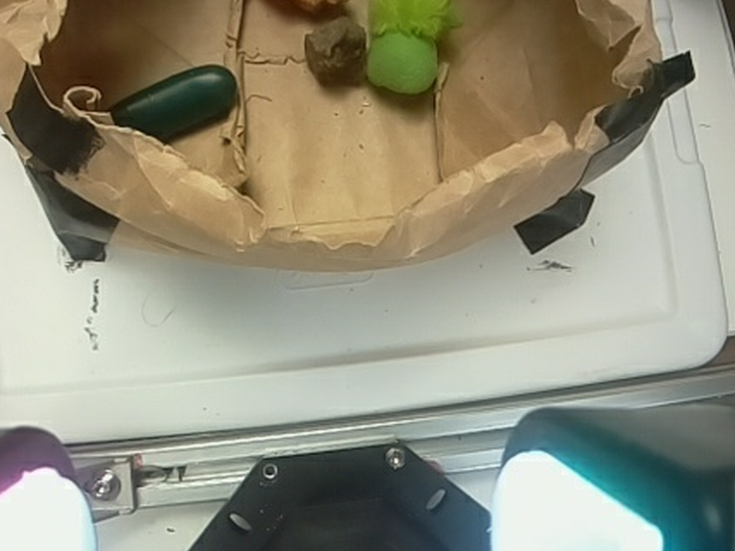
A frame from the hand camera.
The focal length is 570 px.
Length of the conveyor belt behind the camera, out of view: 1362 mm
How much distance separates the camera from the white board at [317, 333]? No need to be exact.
29 centimeters
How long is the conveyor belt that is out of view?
1362 mm
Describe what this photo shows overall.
An open brown paper bag or paper-lined container is held with black tape on a white plastic surface, with a dark green rounded object, a brown rock-like lump and a bright green object with frilly leaves inside. Part of an orange item shows at the top edge. Along the bottom are a metal rail, a black bracket and two dark gripper parts with bright glowing areas.
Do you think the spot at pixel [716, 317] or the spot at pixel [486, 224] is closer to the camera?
the spot at pixel [486, 224]
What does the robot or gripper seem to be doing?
Probably picking items from, or placing them in, a paper container
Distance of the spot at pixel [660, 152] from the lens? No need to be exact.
33 centimeters
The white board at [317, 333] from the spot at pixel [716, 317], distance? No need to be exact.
22 centimeters
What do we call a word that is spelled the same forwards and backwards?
A word that reads the same in both directions is called a palindrome.
